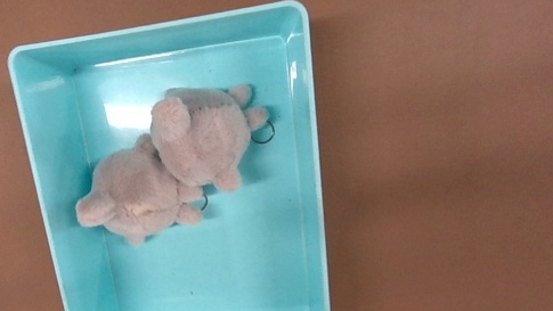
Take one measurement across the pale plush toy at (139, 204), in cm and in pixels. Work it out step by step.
Physical size ≈ 8.8 cm
Endpoints: (99, 164), (164, 230)
Size in pixels = √((164 − 99)² + (230 − 164)²) = 93 px
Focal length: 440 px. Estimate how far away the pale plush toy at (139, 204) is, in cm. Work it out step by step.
Depth = focal length × physical size ÷ size in pixels = 440 × 8.8 ÷ 93 = 41.6 cm
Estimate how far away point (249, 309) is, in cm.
50.2
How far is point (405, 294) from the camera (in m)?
0.481
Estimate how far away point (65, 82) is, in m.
0.443
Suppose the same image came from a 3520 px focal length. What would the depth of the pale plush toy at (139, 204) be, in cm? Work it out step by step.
Depth = focal length × physical size ÷ size in pixels = 3520 × 8.8 ÷ 93 = 333.1 cm
